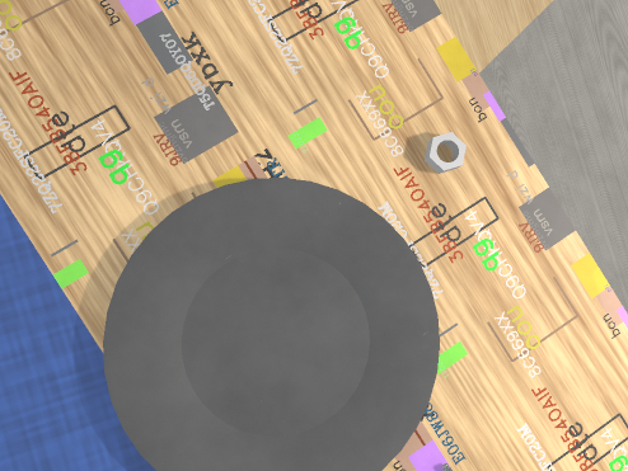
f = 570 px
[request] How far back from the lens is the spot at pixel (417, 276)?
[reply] Around 16.0 in
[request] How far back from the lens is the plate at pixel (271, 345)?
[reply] Around 16.0 in
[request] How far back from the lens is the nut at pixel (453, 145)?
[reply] Around 16.6 in
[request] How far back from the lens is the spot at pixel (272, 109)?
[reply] Around 16.6 in
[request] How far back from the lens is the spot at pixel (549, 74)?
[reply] Around 34.4 in
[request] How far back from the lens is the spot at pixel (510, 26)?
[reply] Around 53.3 in
